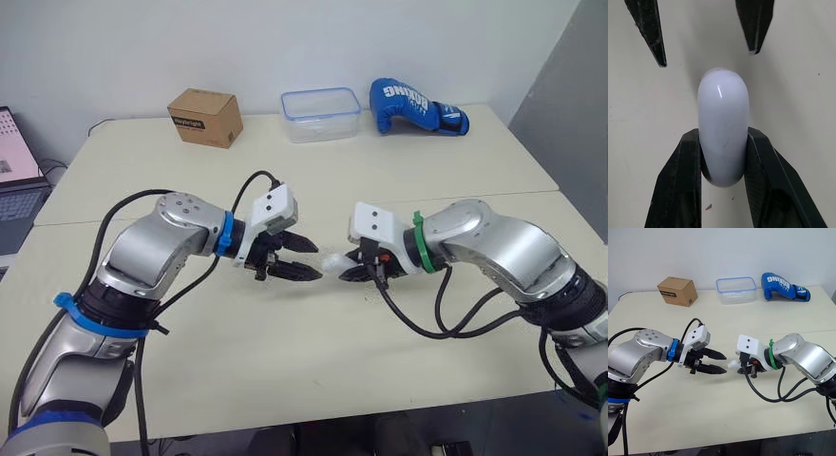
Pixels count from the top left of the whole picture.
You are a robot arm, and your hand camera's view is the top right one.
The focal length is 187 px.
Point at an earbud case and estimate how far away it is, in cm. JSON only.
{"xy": [723, 109], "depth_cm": 6.9}
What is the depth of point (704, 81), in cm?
7.6
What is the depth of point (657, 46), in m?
0.085
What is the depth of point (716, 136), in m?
0.071
